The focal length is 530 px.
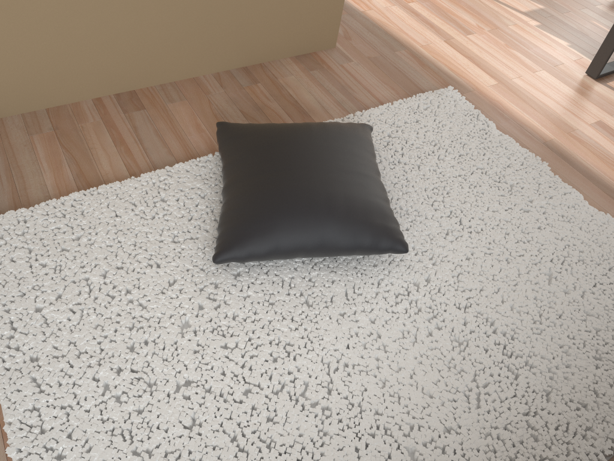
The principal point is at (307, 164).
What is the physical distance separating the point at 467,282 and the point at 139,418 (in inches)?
39.7

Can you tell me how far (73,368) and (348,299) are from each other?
0.75 m

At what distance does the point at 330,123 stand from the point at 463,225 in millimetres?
580

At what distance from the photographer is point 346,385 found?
1358mm

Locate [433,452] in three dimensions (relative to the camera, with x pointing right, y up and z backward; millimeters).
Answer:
(304, -687, -1264)

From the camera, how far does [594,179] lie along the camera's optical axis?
2.15 meters

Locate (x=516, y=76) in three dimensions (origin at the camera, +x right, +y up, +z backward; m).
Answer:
(1.06, 0.45, -2.67)

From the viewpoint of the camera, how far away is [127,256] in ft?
5.07

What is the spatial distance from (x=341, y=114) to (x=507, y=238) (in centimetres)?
84

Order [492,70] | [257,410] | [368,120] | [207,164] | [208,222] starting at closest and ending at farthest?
1. [257,410]
2. [208,222]
3. [207,164]
4. [368,120]
5. [492,70]

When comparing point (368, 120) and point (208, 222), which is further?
point (368, 120)

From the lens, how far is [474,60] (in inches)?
107

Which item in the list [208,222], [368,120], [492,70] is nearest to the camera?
[208,222]

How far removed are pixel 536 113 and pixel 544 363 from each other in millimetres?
1323

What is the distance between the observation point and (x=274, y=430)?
1.25m

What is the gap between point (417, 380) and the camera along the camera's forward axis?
4.59 ft

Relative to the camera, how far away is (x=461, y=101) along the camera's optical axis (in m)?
2.38

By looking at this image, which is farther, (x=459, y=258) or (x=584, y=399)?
(x=459, y=258)

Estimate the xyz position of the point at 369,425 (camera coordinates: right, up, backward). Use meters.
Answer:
(0.15, -0.64, -1.29)

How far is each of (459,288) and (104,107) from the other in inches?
57.9

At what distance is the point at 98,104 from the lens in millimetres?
2081

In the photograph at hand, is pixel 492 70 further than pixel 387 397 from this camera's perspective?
Yes

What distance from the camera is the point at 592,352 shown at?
1.52 meters
